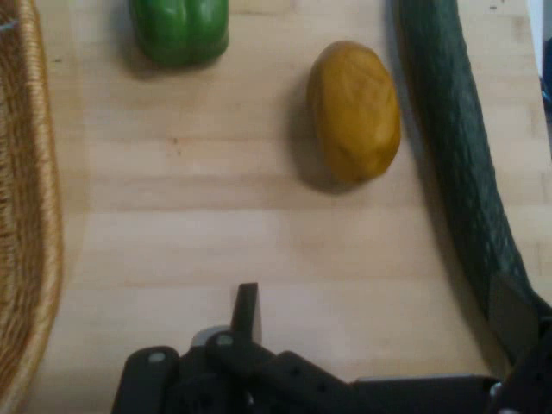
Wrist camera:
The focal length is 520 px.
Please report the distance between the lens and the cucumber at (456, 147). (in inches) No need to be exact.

13 in

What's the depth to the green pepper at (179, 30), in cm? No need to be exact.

32 cm

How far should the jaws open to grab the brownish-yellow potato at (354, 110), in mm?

53 mm

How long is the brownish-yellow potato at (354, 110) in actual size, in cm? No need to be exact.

9 cm

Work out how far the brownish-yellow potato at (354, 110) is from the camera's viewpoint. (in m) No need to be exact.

0.31 m

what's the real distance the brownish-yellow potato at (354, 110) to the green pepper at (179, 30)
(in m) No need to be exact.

0.12 m

